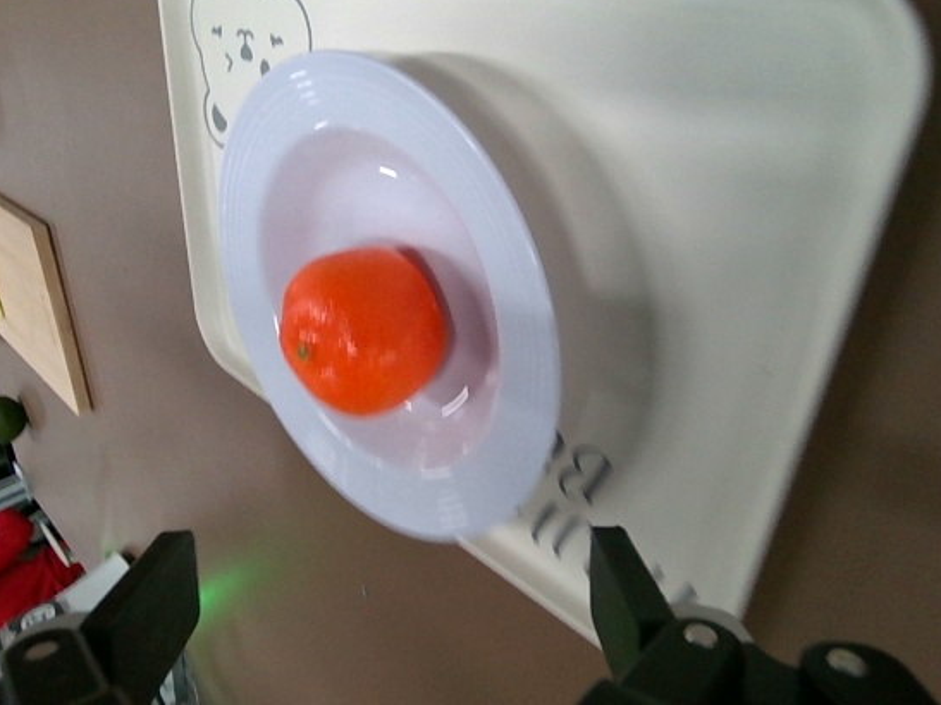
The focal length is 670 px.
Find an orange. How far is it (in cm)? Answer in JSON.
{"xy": [369, 331], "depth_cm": 27.6}
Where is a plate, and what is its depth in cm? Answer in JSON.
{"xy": [487, 215], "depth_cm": 22.9}
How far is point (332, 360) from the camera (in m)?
0.280
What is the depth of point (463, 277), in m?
0.297
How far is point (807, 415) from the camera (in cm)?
20.0
